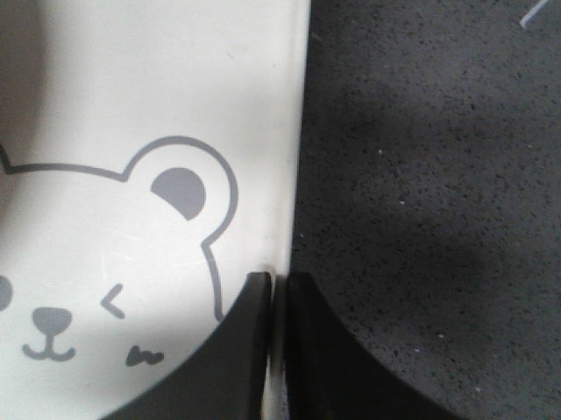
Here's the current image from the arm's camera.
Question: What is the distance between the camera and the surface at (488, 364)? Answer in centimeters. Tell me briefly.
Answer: Looks like 22.5 cm.

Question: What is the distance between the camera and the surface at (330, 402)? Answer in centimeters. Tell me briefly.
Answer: Looks like 6.2 cm.

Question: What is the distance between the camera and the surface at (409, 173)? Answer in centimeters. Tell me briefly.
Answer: Looks like 23.6 cm.

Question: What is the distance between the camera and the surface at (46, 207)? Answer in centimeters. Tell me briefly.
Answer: Looks like 13.9 cm.

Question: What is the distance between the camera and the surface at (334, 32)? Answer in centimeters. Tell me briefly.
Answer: Looks like 24.6 cm.

